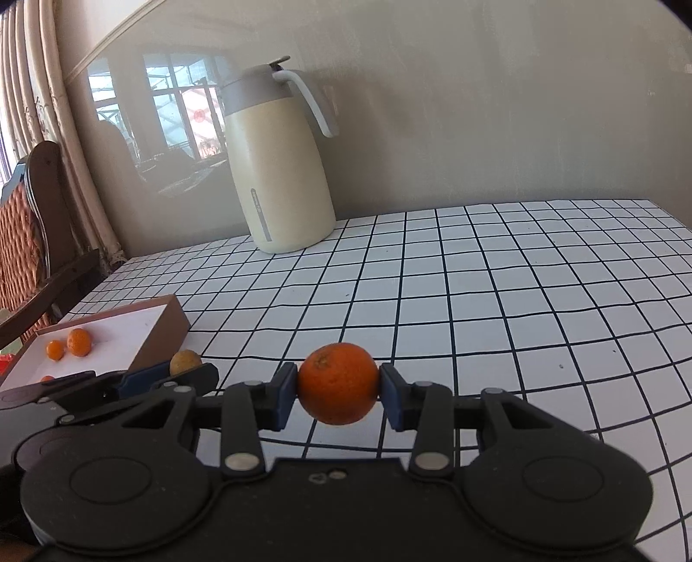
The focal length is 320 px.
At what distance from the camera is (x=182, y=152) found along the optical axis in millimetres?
551

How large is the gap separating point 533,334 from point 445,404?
0.188 m

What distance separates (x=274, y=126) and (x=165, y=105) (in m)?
0.332

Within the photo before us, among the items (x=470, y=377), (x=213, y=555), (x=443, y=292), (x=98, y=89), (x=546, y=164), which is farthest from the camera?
(x=98, y=89)

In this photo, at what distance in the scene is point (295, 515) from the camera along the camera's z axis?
0.044m

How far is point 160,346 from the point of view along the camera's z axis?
0.281 metres

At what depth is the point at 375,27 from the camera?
14.36 inches

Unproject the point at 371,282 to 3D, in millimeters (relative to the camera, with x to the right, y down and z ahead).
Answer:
(34, -13, 346)

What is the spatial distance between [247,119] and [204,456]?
386mm

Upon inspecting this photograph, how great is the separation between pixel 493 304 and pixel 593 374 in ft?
0.374

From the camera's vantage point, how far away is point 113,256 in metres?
0.694

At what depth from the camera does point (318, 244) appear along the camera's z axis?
18.24 inches

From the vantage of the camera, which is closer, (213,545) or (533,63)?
(213,545)

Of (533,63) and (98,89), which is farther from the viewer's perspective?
(98,89)

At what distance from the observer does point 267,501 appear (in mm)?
46

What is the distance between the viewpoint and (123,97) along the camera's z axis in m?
0.495

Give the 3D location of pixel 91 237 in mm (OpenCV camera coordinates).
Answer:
(-648, -148, 654)
